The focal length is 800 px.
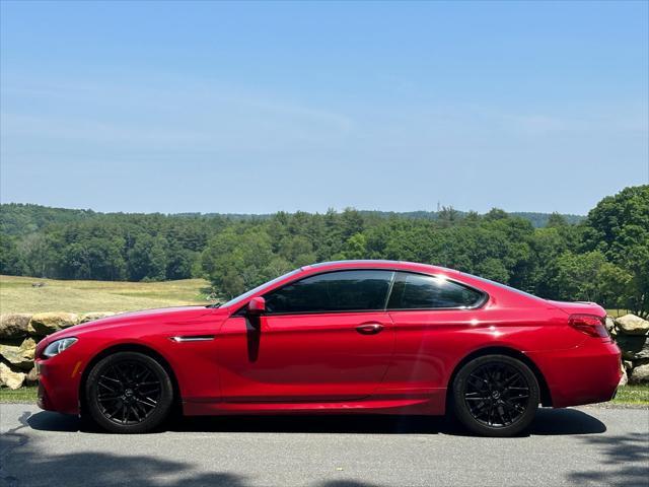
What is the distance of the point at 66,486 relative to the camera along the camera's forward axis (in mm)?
4930

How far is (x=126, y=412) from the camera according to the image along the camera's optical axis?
20.9 feet

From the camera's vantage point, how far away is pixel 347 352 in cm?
632

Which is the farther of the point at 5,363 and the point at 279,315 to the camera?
the point at 5,363

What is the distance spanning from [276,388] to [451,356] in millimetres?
1406

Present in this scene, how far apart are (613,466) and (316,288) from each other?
8.46ft

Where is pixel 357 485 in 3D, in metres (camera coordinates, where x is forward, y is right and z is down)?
(4.94, 0.20, 1.49)

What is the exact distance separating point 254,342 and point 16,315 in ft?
15.8

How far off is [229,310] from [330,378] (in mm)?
979

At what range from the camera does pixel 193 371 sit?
249 inches

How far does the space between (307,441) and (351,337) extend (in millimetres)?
871

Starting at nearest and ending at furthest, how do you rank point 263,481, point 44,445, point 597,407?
point 263,481
point 44,445
point 597,407

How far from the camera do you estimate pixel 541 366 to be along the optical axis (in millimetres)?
6359

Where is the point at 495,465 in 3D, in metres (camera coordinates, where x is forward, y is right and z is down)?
(5.47, 1.16, 1.51)

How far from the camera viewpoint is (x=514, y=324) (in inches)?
253

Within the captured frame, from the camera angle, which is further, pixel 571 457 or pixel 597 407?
pixel 597 407

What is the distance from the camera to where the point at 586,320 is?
21.4 feet

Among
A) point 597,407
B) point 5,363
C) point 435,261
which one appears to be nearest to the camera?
point 597,407

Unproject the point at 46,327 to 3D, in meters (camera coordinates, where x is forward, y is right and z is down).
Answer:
(9.67, -3.35, 1.01)

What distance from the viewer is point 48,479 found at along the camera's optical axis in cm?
510

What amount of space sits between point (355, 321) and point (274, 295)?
0.70m

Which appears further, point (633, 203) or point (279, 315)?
point (633, 203)

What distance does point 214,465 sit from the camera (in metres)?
5.41
